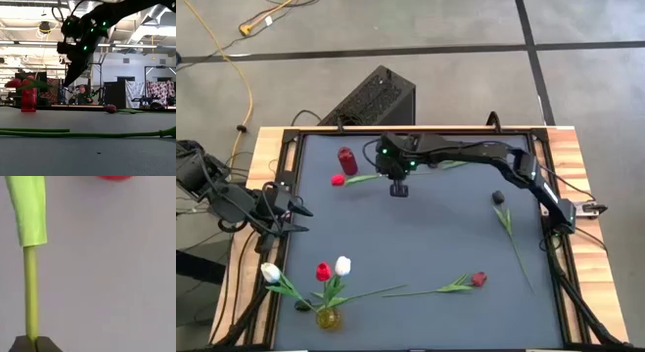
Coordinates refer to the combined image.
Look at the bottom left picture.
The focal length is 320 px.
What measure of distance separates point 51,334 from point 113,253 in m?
0.071

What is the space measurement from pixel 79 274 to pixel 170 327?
0.071m

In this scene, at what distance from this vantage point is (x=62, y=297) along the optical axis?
208 mm

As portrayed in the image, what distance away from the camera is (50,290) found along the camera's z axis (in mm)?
206

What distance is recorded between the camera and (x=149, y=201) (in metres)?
0.250

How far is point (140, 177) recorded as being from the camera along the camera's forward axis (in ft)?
0.826

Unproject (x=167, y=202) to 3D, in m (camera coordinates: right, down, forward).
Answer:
(0.053, -0.043, 0.255)

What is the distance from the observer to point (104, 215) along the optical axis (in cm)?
23.4

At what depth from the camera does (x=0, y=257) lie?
0.200 m

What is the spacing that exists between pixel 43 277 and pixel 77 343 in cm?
4.7

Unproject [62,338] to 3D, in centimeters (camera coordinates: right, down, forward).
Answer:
(-1.6, 4.7, 20.1)

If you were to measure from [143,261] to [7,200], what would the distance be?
0.101 metres

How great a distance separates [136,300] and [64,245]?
61 mm

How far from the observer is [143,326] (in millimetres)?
224

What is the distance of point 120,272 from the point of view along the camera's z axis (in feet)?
0.747

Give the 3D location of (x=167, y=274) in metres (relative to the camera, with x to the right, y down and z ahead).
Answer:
(0.052, 0.008, 0.240)

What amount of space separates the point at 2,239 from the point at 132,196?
9.9 cm

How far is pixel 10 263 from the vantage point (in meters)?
0.201
